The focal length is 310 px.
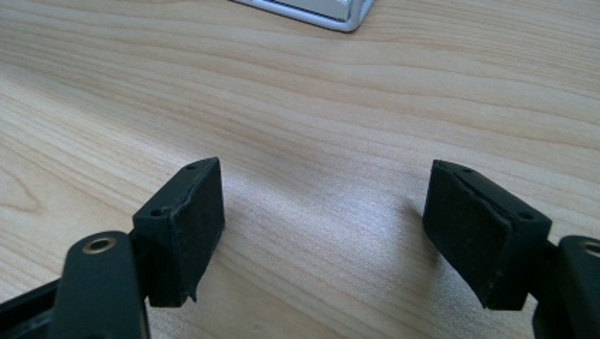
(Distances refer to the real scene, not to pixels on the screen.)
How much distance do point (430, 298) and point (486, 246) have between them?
0.116 feet

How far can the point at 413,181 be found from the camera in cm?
11.3

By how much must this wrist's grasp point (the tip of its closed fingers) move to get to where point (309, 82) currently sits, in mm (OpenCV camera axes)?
(-5, -45, 22)

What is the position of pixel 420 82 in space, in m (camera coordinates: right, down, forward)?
(0.054, -0.038, 0.135)

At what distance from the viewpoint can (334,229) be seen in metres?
0.104

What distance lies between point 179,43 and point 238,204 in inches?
3.54

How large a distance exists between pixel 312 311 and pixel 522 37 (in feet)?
0.532

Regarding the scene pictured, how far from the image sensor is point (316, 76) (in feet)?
0.447

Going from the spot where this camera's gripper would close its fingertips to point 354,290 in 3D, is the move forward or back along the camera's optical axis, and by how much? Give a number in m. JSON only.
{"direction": "back", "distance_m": 0.018}

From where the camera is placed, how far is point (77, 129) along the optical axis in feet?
0.403

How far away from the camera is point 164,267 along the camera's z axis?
0.210 ft

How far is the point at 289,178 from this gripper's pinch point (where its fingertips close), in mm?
13

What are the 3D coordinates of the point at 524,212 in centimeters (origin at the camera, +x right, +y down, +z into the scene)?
(4.6, 0.9, 6.2)

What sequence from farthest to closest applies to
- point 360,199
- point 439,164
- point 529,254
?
1. point 360,199
2. point 439,164
3. point 529,254

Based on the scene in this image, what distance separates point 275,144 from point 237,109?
2.4 centimetres

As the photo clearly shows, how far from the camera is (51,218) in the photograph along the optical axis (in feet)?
0.345

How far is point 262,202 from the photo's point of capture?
10.8cm

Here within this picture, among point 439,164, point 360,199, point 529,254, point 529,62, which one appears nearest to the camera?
point 529,254

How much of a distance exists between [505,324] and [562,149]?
76mm

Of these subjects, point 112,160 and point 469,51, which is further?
point 469,51

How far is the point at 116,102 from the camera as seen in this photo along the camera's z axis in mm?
129

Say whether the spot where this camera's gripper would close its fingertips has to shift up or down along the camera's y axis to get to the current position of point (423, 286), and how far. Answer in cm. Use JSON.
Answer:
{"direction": "down", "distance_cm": 3.0}

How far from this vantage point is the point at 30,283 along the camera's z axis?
95mm

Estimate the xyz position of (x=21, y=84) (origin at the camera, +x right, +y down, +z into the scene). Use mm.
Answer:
(-121, -37, 134)

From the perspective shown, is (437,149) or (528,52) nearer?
(437,149)

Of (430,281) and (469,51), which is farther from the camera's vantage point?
(469,51)

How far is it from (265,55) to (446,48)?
8.6 centimetres
